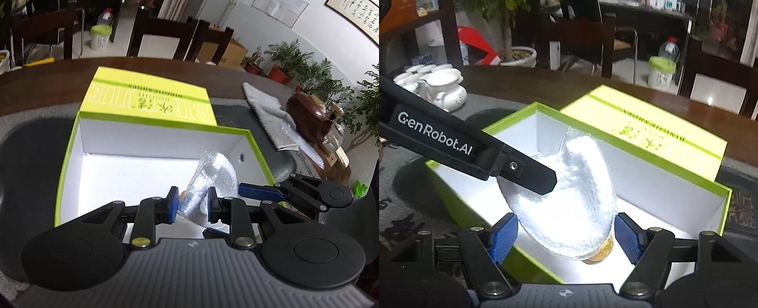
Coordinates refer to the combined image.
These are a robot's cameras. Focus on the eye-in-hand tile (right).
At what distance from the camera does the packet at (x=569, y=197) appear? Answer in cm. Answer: 14.9 centimetres
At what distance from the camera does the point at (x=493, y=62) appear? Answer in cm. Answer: 124.0 centimetres
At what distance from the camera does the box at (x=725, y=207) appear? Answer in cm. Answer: 20.1 centimetres
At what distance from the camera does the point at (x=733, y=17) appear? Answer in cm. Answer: 248.0 centimetres
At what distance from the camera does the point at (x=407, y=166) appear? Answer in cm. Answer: 35.5 centimetres
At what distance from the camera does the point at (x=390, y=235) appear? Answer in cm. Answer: 25.0 centimetres
